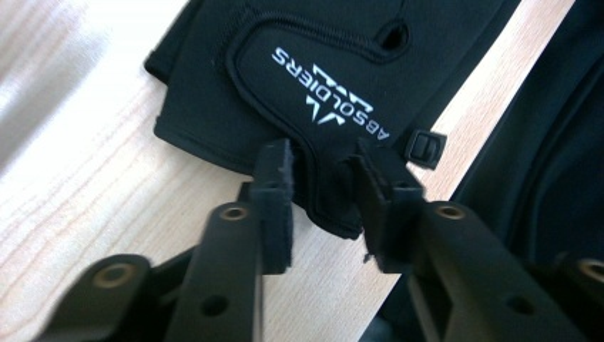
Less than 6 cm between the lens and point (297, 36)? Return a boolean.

False

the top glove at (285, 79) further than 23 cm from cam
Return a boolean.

False

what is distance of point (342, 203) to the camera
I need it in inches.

4.1 in

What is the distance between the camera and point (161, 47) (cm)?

11.2 cm

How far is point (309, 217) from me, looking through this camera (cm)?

10.5 cm

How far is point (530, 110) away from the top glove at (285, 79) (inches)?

7.6 in

